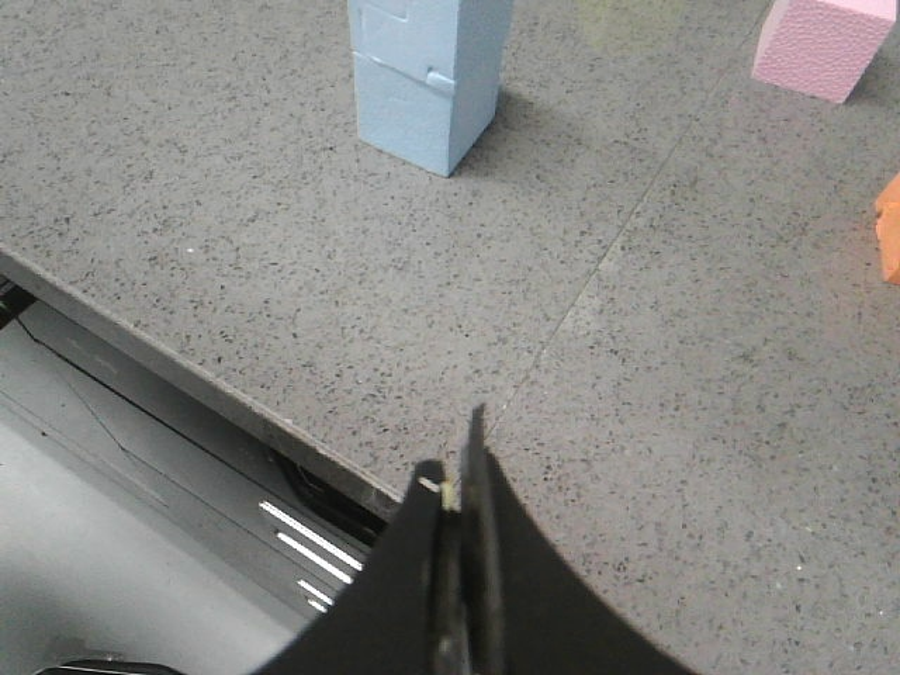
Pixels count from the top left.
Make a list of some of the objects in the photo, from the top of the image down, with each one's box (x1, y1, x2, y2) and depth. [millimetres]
- pink block: [752, 0, 897, 103]; 428 mm
- light blue box: [349, 0, 512, 176]; 339 mm
- orange block: [875, 174, 900, 284]; 384 mm

